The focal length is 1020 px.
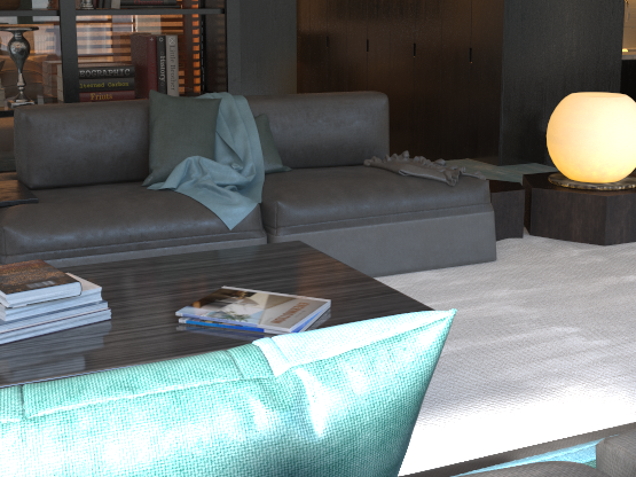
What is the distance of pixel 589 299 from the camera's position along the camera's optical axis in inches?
150

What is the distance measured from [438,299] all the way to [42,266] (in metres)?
1.65

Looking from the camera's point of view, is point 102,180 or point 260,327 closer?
point 260,327

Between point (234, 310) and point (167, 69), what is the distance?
11.5 ft

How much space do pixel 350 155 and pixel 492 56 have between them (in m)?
2.49

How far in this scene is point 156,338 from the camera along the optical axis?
244 cm

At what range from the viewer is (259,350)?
990 mm

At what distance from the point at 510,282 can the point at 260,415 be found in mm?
3218

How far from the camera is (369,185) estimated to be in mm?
4094

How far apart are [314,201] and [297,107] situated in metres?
0.67

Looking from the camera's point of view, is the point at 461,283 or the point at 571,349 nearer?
the point at 571,349

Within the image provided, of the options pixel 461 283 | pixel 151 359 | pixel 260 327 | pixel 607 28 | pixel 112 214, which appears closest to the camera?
pixel 151 359

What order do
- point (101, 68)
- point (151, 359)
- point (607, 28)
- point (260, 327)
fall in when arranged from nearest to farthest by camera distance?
point (151, 359), point (260, 327), point (101, 68), point (607, 28)

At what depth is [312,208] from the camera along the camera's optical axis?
3918 mm

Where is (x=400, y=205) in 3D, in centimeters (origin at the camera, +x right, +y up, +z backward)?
(33, 13, -409)

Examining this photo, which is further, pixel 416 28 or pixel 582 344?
pixel 416 28

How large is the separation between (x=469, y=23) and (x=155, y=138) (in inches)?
136

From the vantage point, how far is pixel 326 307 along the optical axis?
104 inches

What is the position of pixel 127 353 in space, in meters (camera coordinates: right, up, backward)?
(-0.44, -0.26, -2.34)

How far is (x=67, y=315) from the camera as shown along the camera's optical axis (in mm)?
2521

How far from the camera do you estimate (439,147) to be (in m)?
7.37

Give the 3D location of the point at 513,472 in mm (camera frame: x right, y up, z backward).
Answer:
(188, -224, -986)

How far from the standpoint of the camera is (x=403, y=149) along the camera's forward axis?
783 centimetres
